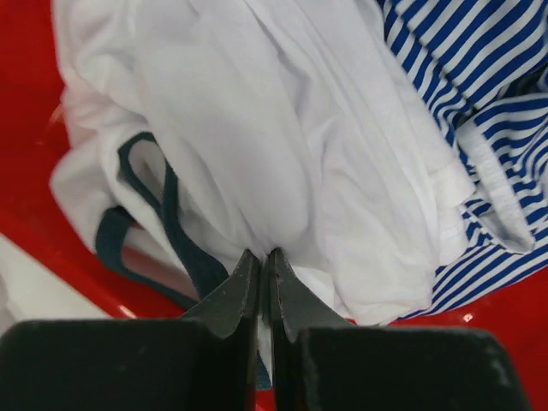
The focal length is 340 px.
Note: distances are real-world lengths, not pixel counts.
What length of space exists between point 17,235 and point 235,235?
0.134 m

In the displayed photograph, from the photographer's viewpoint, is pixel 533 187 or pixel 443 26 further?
pixel 533 187

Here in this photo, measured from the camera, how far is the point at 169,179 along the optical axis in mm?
168

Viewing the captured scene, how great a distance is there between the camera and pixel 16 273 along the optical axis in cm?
27.5

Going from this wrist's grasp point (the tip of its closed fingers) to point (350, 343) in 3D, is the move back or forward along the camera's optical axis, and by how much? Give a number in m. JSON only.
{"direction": "back", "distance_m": 0.116}

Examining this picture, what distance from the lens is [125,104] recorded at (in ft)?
0.540

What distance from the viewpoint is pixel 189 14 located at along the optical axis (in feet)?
0.456

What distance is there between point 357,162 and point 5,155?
218 mm

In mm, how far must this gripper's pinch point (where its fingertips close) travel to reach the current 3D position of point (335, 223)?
36

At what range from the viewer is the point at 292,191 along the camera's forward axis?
13.9cm

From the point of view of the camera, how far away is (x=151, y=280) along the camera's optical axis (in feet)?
0.667

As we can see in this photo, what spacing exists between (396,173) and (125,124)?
140 millimetres

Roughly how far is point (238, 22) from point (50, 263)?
16.2 cm

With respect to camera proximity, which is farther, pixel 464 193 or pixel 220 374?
pixel 464 193

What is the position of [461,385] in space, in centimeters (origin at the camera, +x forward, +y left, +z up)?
(3.0, -1.7, -1.6)

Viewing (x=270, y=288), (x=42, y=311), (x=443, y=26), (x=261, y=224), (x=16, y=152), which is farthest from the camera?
(x=42, y=311)

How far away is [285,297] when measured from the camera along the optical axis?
0.293 feet

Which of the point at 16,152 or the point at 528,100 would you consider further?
the point at 16,152

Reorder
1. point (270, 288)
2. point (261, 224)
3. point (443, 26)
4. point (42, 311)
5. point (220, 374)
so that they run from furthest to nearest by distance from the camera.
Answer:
point (42, 311), point (443, 26), point (261, 224), point (270, 288), point (220, 374)

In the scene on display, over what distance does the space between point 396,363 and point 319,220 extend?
11.5 centimetres

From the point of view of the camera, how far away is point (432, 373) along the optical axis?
0.031m

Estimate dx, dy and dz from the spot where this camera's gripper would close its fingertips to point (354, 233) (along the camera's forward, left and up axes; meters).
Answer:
(0.011, -0.042, 0.008)

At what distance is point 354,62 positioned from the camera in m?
0.156

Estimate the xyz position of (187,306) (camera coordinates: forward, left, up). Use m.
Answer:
(0.211, 0.055, -0.062)

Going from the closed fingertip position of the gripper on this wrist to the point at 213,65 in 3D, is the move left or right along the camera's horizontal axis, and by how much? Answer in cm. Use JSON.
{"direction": "left", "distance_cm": 2.1}

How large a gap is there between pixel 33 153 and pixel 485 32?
0.282 metres

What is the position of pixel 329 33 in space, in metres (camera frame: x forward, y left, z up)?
(0.153, -0.025, 0.080)
